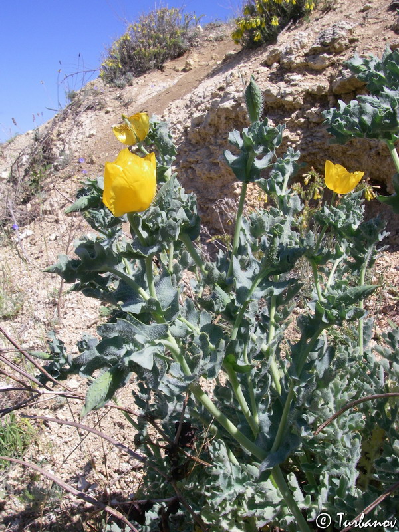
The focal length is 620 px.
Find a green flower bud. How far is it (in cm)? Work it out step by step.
Pixel: (253, 100)
Endpoints: (251, 76), (255, 121)
Apparent span = √((255 − 251)² + (121 − 76)²) = 45 px
Real span ≈ 5.2 cm
Depth = focal length × real span / apparent span = 620 × 5.2 / 45 = 71.6 cm
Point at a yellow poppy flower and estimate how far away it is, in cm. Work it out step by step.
Pixel: (130, 183)
Endpoints: (117, 216), (139, 157)
Apparent span = √((139 − 117)² + (216 − 157)²) = 63 px
Real span ≈ 6.0 cm
Depth = focal length × real span / apparent span = 620 × 6.0 / 63 = 59.0 cm
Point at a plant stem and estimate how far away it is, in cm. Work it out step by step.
Pixel: (292, 388)
Endpoints: (271, 452), (320, 326)
Apparent span = √((320 − 271)² + (452 − 326)²) = 135 px
Real span ≈ 14.9 cm
Depth = focal length × real span / apparent span = 620 × 14.9 / 135 = 68.4 cm
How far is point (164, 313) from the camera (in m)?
0.618
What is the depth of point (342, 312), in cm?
63.2
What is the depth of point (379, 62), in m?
0.733
